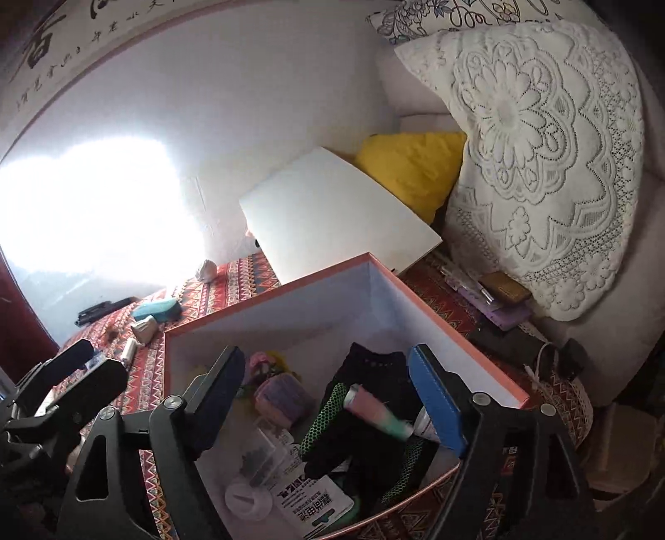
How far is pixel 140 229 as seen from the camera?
0.66 m

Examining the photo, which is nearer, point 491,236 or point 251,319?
point 251,319

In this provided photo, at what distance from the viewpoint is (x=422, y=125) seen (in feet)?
2.02

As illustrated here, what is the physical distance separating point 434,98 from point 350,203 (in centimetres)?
35.9

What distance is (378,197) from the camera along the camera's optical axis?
54.9 centimetres

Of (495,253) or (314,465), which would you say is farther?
(495,253)

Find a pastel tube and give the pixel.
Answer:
[374,408]

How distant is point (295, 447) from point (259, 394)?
0.08 meters

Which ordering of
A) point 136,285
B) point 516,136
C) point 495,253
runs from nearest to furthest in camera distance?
point 516,136
point 495,253
point 136,285

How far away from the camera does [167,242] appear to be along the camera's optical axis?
723 millimetres

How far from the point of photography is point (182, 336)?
335mm

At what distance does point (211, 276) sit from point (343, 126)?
0.62 meters

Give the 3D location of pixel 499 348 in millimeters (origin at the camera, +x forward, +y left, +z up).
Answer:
(355, -296, -114)

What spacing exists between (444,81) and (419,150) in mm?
186

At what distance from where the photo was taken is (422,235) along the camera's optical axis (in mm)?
476

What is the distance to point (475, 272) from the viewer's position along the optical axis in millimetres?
520

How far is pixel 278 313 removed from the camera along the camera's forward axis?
0.39m

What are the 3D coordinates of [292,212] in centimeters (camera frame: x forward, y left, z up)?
(62.1, 8.7, 17.6)

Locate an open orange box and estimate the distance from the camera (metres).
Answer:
(270,295), 0.369 metres
